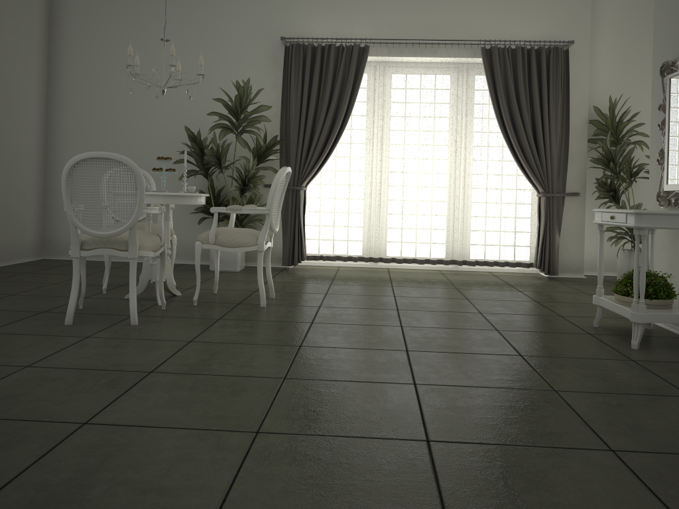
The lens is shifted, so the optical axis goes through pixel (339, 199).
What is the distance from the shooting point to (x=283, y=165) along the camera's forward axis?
6735mm

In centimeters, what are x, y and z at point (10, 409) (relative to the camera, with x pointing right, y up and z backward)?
(-122, -78, -217)

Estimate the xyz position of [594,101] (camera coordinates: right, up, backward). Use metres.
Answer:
(3.05, 1.17, -7.00)

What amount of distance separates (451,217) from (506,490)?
5.18 meters

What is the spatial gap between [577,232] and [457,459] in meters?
5.42

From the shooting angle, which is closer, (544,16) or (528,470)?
(528,470)

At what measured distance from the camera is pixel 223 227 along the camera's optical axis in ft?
14.9

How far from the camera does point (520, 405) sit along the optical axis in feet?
7.80

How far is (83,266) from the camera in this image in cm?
406

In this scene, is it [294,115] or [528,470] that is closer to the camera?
[528,470]

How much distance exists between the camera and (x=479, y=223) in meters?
6.78

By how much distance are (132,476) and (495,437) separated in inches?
47.2

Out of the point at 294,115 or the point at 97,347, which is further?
the point at 294,115

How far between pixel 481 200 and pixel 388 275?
1416 millimetres

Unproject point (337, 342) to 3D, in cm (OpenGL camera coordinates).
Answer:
(-1, -82, -332)

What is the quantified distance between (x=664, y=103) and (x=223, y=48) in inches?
189

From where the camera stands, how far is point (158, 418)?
213cm

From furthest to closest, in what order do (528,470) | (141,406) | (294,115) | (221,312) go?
(294,115)
(221,312)
(141,406)
(528,470)

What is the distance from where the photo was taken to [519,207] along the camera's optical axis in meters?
6.66

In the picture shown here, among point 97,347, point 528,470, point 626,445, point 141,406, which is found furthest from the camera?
point 97,347

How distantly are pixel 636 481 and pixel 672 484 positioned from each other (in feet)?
0.34

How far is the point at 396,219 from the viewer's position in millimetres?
6822

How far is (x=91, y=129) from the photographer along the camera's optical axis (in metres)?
7.04
